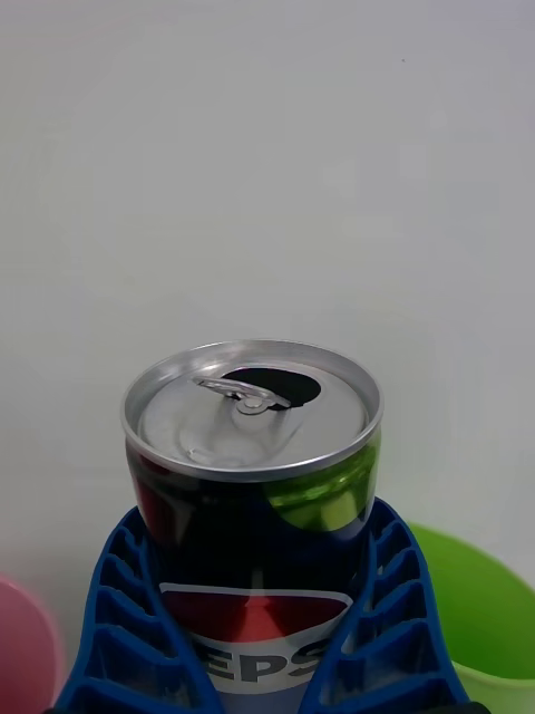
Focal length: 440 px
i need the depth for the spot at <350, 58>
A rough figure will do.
30 cm
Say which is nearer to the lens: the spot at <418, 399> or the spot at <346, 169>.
the spot at <346, 169>
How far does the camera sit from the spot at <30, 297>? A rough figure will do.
27 cm
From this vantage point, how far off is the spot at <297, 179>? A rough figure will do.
31 cm
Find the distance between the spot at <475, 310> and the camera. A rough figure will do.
38 cm
